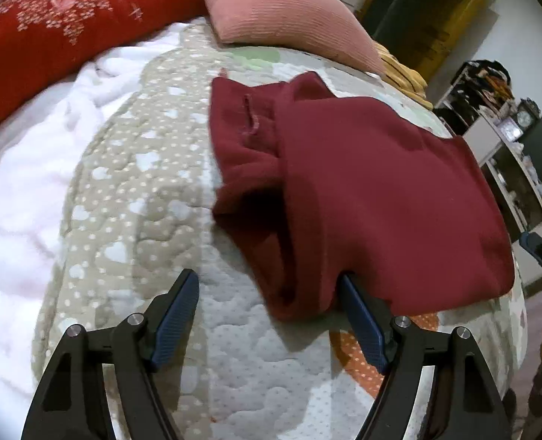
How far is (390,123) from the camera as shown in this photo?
21.5 cm

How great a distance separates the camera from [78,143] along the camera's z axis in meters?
0.12

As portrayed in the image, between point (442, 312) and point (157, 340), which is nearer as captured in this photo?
point (157, 340)

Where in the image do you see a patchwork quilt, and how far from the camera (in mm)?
[255,378], 95 mm

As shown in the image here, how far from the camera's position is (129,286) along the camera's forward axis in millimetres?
98

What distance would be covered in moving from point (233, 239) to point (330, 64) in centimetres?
39.9

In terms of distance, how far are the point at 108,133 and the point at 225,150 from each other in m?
0.10

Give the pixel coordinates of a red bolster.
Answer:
(63, 21)

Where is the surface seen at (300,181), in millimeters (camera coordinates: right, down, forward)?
(14, -19, 113)

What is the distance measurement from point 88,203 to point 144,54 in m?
0.25

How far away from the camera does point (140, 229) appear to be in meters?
0.12

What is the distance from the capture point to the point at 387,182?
163 millimetres

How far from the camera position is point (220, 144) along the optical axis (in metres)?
0.14

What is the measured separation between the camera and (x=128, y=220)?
11.5cm

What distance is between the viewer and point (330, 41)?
0.34m

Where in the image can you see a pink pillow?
[289, 14]

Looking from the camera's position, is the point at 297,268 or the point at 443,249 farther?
the point at 443,249

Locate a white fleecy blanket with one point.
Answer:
(18, 183)

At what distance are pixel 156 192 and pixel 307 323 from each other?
0.12 meters

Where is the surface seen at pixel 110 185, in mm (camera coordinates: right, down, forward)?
(-101, -22, 119)

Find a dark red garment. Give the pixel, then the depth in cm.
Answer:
(364, 198), 14.2 cm

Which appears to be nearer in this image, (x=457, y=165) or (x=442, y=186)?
(x=442, y=186)
